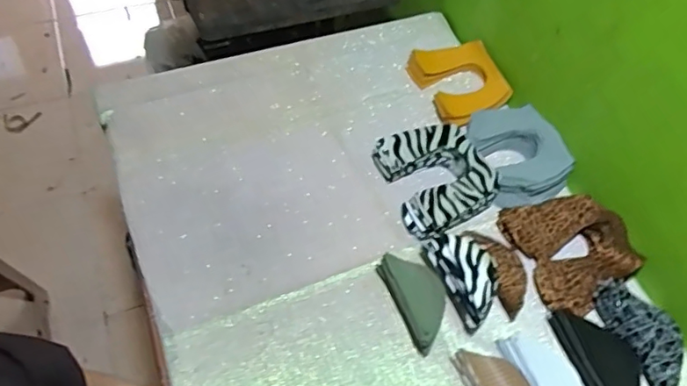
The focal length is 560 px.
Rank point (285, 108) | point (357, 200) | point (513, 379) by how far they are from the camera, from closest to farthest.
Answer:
point (513, 379) < point (357, 200) < point (285, 108)

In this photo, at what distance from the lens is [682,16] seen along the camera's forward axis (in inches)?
22.84

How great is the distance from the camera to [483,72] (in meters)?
0.910

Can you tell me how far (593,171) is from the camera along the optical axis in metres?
0.795

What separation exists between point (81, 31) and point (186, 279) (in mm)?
1632

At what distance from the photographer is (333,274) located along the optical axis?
721mm

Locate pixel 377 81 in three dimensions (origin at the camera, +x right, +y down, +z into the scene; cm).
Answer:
(5.6, -18.4, 92.0)

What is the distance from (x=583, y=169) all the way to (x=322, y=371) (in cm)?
47.2

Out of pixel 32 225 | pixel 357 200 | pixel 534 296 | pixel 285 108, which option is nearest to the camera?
pixel 534 296

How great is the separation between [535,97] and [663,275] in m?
0.308

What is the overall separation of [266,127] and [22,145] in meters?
1.116

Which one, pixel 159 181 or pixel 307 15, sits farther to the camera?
pixel 307 15

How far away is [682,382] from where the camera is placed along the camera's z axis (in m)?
0.670

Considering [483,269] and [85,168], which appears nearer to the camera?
[483,269]

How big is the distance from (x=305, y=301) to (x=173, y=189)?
0.246 m

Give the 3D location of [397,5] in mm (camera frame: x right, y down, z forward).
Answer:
(102, -353, 1056)

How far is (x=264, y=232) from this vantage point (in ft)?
2.463

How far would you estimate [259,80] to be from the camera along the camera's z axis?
901 millimetres

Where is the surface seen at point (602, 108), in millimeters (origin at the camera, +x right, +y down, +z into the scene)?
(339, -111, 733)

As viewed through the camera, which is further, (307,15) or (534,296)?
(307,15)

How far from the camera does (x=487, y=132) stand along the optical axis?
82.1cm

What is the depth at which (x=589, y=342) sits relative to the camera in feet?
2.216

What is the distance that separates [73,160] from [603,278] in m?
1.451
